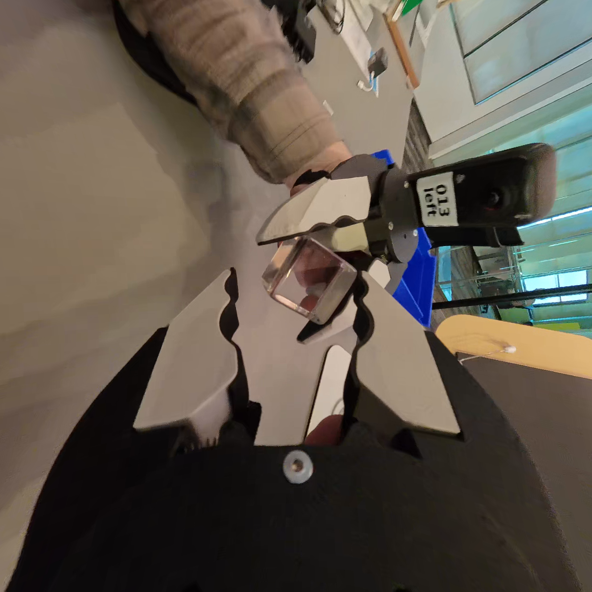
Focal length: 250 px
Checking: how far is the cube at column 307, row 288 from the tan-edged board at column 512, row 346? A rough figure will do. About 33 centimetres.
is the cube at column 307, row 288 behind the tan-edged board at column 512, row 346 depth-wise No.
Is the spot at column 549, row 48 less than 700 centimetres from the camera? Yes.
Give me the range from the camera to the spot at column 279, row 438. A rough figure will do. About 31 centimetres.
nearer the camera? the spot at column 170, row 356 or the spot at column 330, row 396 The spot at column 170, row 356.
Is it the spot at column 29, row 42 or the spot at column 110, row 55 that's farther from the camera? The spot at column 110, row 55.
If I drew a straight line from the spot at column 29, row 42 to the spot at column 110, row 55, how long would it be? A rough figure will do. About 6 centimetres.
